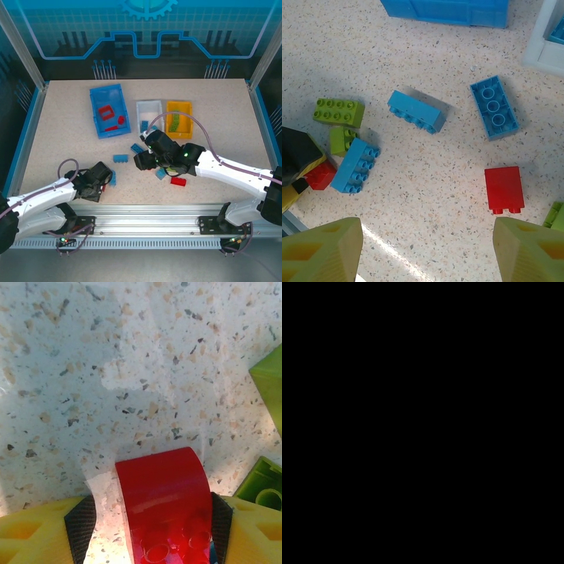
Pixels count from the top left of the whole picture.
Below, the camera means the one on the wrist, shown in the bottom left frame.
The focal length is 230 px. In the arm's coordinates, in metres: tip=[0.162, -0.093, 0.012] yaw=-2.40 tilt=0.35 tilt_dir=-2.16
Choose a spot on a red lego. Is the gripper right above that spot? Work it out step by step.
Red lego: at (161, 508)
Spot straight below the gripper: (149, 506)
Offset right in the image ≈ 0.000 m
Offset up in the image ≈ 0.010 m
Image right, in the arm's axes = (cos(yaw), sin(yaw)) = (cos(-2.40), sin(-2.40)) = (-0.737, -0.675)
Image up, in the arm's axes = (-sin(yaw), cos(yaw)) = (0.675, -0.737)
Move = offset right · image right + offset up · image up = 0.000 · (-0.737, -0.675) + 0.010 · (0.675, -0.737) = (0.007, -0.007) m
Target = tip + move = (0.162, -0.093) + (0.007, -0.007) = (0.169, -0.100) m
Length of the move = √(0.007² + (-0.007)²) = 0.010 m
Lined up (within 0.02 m)? 0.010 < 0.02, so yes
